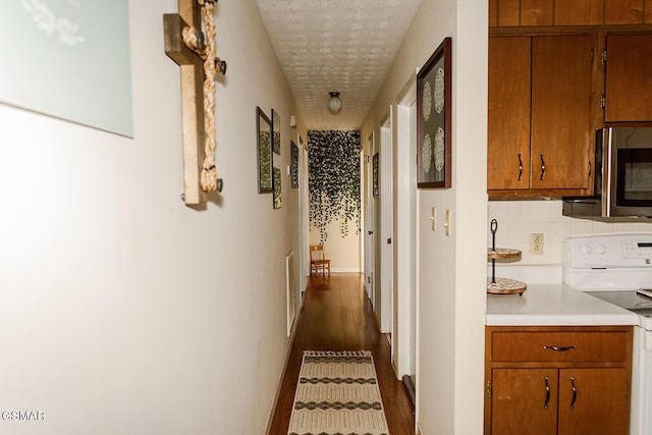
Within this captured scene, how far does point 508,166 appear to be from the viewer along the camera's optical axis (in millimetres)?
1828

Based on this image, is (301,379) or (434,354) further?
(301,379)

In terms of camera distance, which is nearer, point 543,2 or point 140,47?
point 140,47

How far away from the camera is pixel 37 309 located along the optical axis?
23.7 inches

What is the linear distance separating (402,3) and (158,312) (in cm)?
207

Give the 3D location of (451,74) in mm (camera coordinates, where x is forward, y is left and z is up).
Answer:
(1765, -535, 607)

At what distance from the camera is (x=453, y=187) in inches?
70.0

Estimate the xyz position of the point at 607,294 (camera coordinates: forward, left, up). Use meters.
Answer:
(2.15, -1.46, -0.40)

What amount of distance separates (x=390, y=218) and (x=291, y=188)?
1035mm

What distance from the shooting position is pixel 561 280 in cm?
233

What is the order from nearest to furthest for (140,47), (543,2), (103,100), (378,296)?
(103,100), (140,47), (543,2), (378,296)

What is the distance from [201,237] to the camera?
1.33 m

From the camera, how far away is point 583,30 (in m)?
1.80

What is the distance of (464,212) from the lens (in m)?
1.74

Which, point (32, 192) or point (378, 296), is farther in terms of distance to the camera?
point (378, 296)

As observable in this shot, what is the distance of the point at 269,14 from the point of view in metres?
2.43

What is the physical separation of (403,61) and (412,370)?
2216 millimetres

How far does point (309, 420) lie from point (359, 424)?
0.31 meters

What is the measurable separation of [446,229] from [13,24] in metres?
1.68

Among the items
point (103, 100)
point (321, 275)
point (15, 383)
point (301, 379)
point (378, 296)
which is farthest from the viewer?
point (321, 275)

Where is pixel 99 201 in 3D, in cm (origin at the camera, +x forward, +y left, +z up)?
(76, 41, 3)

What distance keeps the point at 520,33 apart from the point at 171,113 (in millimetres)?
1512

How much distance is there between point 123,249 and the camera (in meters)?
0.84
